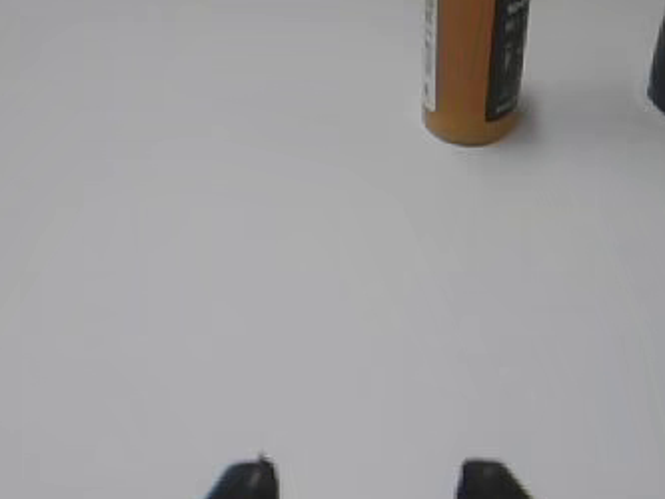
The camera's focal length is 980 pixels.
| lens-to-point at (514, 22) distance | 46.3 cm |
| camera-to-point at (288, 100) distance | 53.5 cm |
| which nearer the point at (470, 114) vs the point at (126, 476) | the point at (126, 476) |
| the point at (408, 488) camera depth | 36.5 cm |
